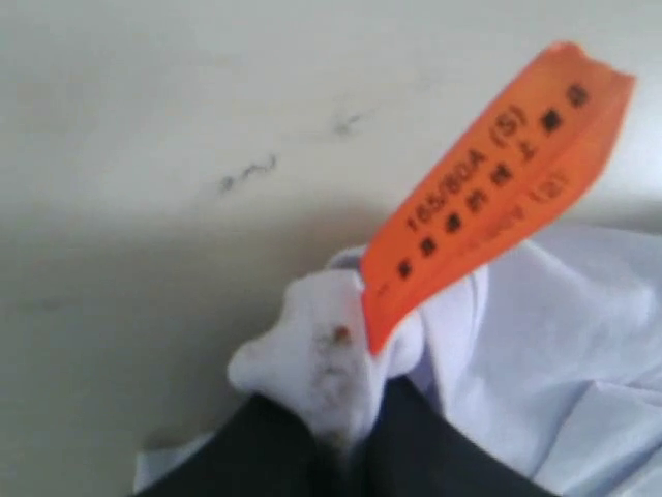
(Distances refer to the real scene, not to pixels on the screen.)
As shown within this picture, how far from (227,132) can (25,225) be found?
0.04m

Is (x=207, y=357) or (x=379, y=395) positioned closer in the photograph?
(x=379, y=395)

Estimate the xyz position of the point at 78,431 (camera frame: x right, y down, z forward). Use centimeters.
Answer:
(-5.5, 4.5, 11.2)

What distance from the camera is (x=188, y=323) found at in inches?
4.43

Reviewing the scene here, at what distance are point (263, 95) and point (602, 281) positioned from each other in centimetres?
10.6

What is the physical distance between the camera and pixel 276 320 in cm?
11.9

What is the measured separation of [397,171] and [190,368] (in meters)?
0.07

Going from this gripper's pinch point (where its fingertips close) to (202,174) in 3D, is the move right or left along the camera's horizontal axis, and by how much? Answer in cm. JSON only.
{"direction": "left", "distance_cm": 2.8}

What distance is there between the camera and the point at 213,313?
113 millimetres

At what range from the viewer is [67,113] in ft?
0.31

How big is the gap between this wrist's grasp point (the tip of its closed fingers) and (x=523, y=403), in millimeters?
62

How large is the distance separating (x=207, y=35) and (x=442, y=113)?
0.05 meters

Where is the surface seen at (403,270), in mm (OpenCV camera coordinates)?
(12, 7, 82)

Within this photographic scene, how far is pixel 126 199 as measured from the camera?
0.332 ft

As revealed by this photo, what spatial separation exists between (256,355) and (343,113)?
5.4 cm

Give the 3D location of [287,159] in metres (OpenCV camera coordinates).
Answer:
(-0.009, -0.014, 0.109)

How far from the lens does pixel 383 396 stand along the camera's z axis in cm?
8.4

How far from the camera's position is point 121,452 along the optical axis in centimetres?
11.6

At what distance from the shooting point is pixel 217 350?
11.6 cm

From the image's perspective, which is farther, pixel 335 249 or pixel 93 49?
pixel 335 249

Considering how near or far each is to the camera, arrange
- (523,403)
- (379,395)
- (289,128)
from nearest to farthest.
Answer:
(379,395) < (289,128) < (523,403)

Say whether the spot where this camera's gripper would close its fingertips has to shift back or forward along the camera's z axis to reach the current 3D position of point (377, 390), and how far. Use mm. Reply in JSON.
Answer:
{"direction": "back", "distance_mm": 35}

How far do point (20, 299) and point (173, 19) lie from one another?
6.2 cm

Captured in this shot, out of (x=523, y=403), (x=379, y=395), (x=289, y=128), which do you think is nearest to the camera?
(x=379, y=395)

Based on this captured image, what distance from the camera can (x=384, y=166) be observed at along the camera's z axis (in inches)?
4.57

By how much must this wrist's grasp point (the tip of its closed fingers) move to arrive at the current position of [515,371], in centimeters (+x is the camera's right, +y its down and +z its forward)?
(4.9, 0.8, 2.1)

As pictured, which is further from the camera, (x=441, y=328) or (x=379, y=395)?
(x=441, y=328)
